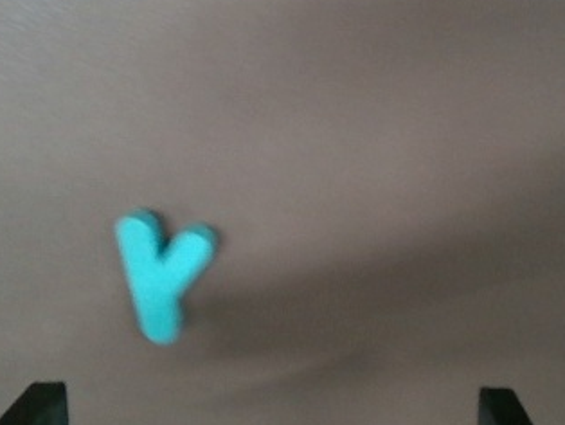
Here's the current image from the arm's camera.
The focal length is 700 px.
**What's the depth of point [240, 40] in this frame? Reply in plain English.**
Maybe 17.1cm.

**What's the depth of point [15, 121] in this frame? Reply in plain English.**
Maybe 18.2cm.

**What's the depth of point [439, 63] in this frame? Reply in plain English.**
Maybe 16.8cm.

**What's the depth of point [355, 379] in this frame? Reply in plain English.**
Maybe 19.8cm.

